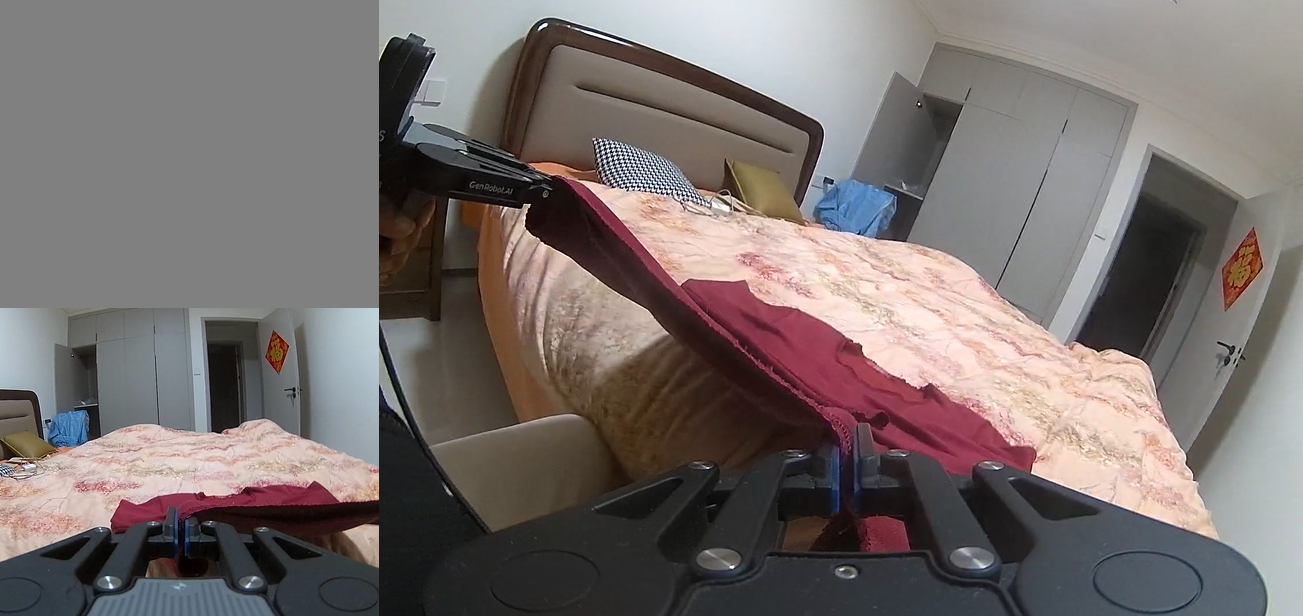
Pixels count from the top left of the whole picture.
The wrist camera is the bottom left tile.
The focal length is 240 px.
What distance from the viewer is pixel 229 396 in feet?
15.312

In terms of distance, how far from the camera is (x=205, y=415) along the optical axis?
10.547 ft

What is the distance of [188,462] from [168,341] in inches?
99.12

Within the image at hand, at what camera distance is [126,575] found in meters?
0.064

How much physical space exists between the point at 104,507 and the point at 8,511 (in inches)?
11.13

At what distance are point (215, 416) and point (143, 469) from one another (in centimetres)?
391.9

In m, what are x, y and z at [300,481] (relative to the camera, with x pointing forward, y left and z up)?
(0.720, -0.358, -0.066)

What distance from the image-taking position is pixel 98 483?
79.7cm

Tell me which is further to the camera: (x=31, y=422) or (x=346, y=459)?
(x=31, y=422)

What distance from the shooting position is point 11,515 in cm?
47.9

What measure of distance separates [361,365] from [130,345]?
280.8cm

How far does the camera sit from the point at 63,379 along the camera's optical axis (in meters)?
2.879

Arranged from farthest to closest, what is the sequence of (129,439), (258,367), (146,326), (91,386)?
(258,367) > (91,386) > (146,326) > (129,439)

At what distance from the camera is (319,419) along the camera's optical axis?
8.355 feet

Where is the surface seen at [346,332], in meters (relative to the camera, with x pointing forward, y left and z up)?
(1.737, -1.560, 1.249)

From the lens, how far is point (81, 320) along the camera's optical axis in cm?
284.4

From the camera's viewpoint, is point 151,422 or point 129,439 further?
point 151,422

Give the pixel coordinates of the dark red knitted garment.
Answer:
(259, 501)
